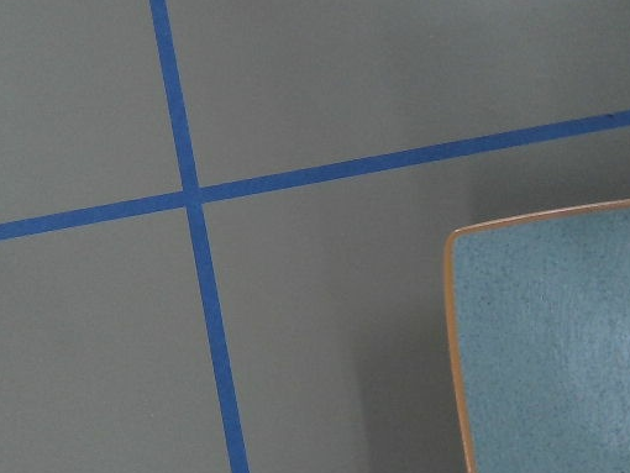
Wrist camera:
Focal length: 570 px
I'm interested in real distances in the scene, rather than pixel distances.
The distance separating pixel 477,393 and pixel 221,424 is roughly 6 in.
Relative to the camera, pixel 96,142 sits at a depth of 14 in.
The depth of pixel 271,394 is 13 in.
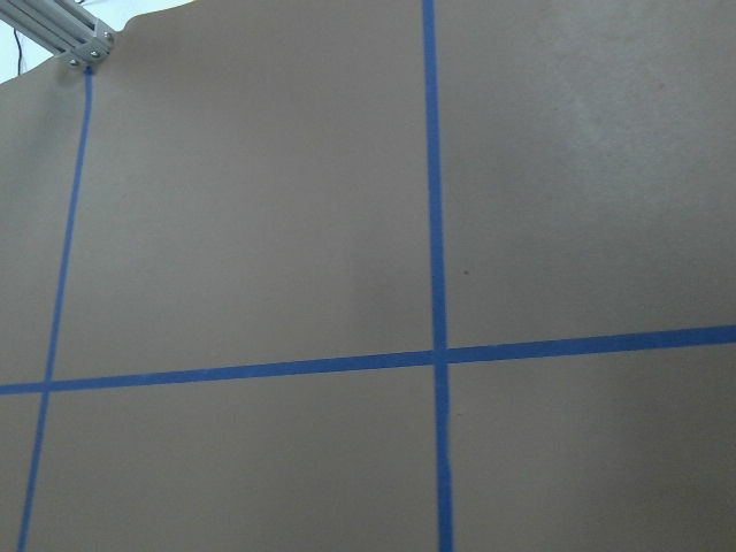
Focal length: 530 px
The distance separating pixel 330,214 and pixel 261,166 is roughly 3 in.
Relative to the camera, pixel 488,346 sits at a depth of 14 in.
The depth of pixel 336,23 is 19 in.
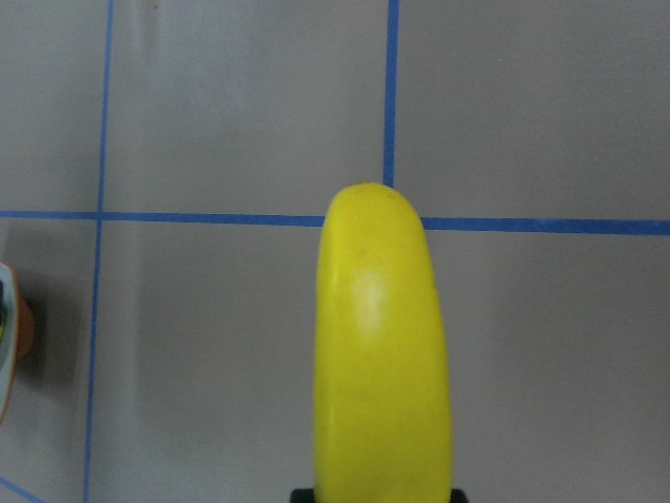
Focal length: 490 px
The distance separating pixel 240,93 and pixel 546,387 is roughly 16 in.
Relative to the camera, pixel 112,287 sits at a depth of 24 in.
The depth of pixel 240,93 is 20 in.
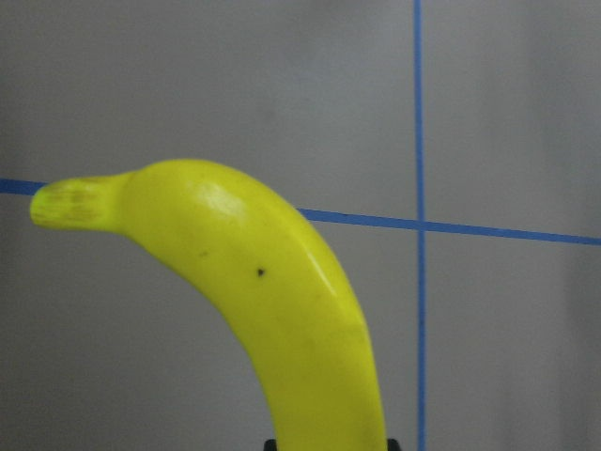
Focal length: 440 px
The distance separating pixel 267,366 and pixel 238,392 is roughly 11 in.
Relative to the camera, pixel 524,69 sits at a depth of 22 in.
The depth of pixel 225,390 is 15 in.
